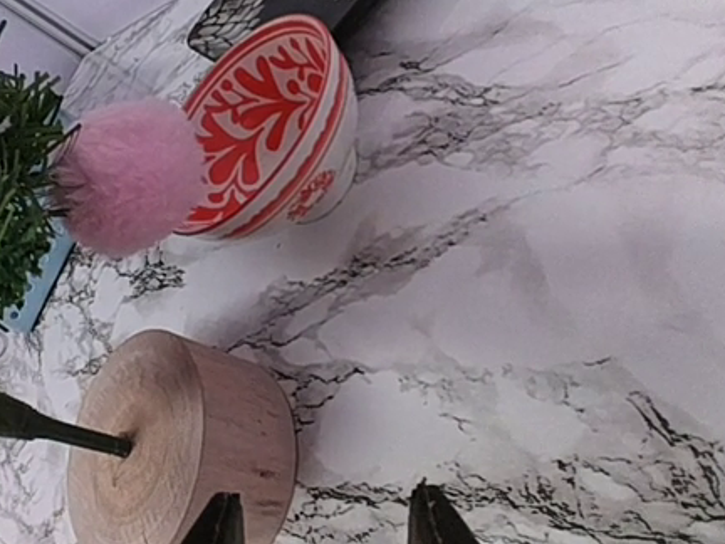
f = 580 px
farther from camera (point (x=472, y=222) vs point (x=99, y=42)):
Point (x=99, y=42).
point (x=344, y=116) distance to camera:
224 mm.
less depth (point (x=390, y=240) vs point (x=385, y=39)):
Point (x=390, y=240).
